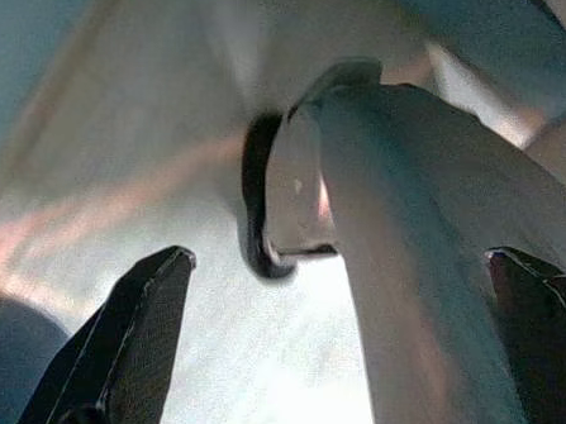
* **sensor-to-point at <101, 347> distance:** 0.080 m
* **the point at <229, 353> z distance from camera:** 0.645 m
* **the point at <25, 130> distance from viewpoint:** 0.571 m
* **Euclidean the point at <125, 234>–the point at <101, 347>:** 0.542 m
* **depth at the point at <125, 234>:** 0.600 m
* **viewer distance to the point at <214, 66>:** 0.583 m
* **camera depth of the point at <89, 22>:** 0.553 m
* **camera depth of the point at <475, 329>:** 0.111 m
